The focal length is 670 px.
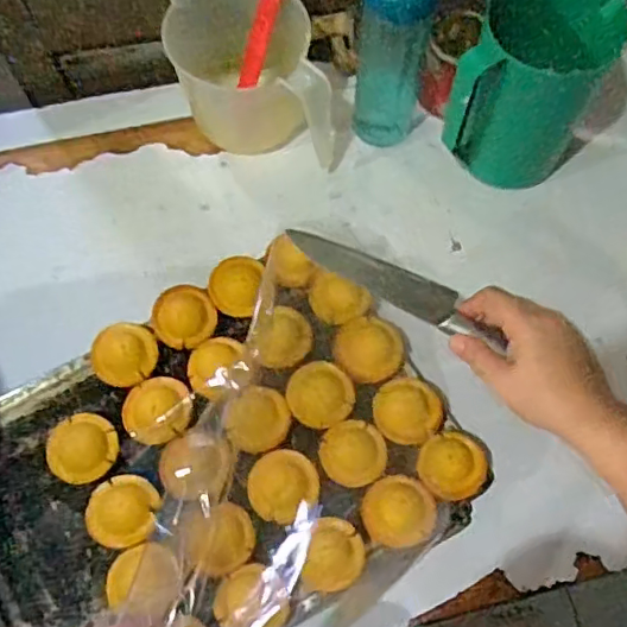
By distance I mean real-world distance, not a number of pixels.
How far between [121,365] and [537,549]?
0.435m

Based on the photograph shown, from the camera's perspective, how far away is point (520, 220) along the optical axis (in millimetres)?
774

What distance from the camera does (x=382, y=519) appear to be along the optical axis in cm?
59.2

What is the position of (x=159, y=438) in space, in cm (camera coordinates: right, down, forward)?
(-14.3, 11.7, 62.9)

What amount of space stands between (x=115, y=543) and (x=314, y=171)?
0.447 m

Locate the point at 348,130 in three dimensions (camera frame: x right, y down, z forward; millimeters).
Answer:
(41, -217, 796)

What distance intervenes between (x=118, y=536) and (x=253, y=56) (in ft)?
1.694

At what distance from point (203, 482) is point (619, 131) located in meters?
0.624

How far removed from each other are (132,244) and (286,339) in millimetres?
227

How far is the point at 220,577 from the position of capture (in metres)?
0.582

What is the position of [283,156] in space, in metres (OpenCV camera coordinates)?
(-0.035, -0.184, 0.787)

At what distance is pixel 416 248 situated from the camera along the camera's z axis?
750mm

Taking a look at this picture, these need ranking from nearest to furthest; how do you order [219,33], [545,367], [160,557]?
[545,367], [160,557], [219,33]

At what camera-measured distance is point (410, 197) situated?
77.7cm

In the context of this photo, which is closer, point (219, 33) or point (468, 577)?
point (468, 577)

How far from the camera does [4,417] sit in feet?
2.213

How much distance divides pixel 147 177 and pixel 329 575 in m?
0.480

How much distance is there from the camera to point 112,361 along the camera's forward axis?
0.652 metres

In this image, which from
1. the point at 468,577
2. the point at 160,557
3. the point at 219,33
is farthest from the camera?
the point at 219,33

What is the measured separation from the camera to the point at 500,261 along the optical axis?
0.747m

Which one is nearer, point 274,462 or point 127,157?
point 274,462

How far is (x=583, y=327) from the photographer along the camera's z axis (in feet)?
2.333
